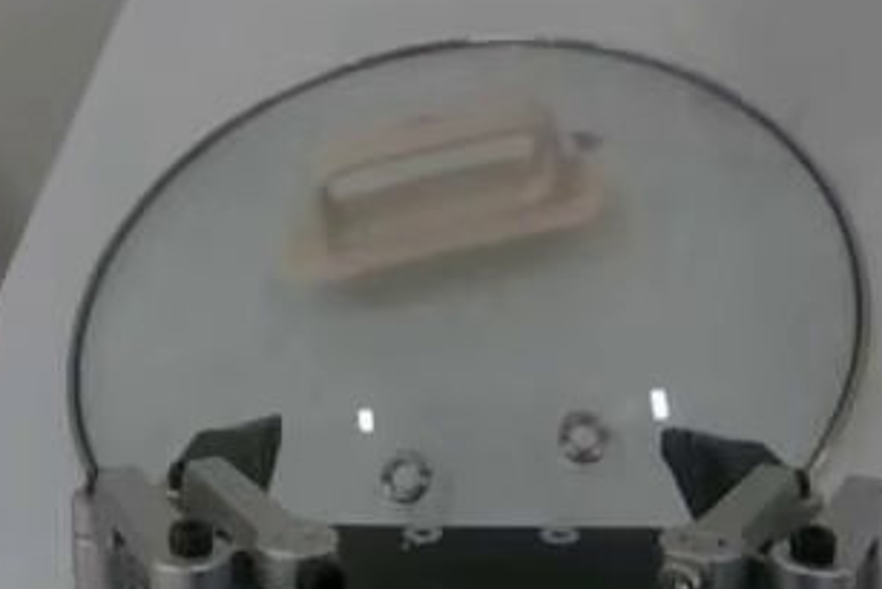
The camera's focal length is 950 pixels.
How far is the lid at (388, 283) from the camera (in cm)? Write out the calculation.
Physical size: about 28.5 cm
Opposite edges: (90, 283), (863, 283)
Size in the image = 863 - 90 = 773 px
Distance from the camera = focal length * physical size / size in the image = 950 * 28.5 / 773 = 35.0 cm
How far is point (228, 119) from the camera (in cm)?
44.4
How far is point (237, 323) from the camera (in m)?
0.342
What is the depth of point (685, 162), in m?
0.367
